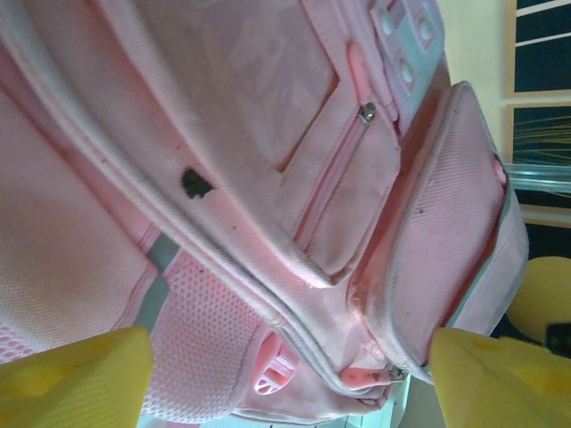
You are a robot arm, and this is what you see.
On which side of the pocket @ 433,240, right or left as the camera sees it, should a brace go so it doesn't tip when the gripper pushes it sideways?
right
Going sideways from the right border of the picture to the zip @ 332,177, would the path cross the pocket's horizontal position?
yes
